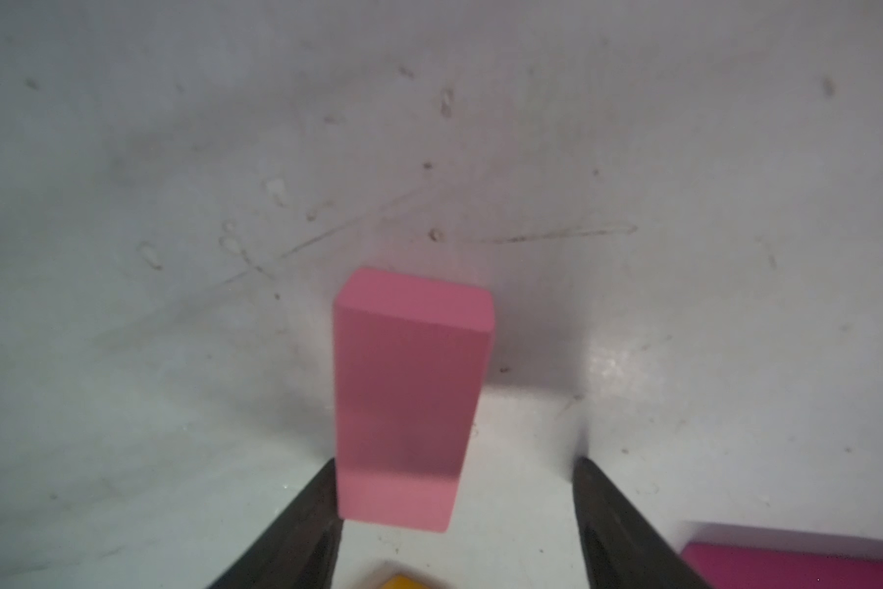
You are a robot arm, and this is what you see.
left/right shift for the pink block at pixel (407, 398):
Left by 0.011 meters.
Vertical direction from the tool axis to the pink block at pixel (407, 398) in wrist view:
Up.
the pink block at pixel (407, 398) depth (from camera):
0.064 meters.
